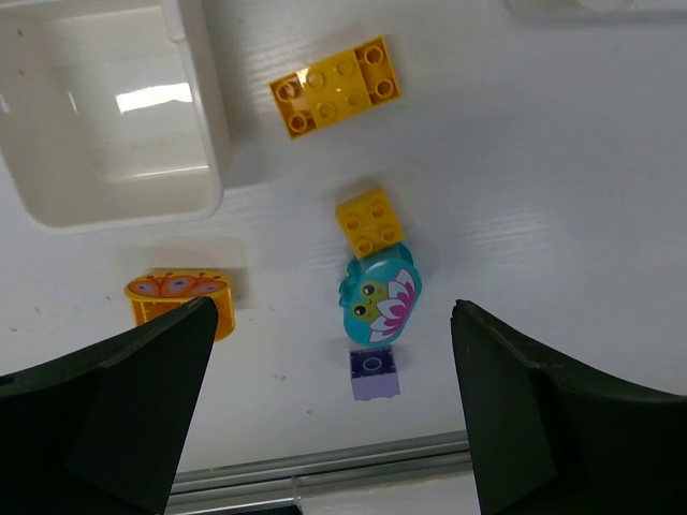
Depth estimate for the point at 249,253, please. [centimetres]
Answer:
27.2 centimetres
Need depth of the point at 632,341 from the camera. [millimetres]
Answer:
308 millimetres
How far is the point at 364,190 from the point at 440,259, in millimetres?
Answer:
69 millimetres
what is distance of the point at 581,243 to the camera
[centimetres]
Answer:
27.4 centimetres
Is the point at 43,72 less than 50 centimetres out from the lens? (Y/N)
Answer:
Y
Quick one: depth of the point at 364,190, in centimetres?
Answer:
25.6 centimetres
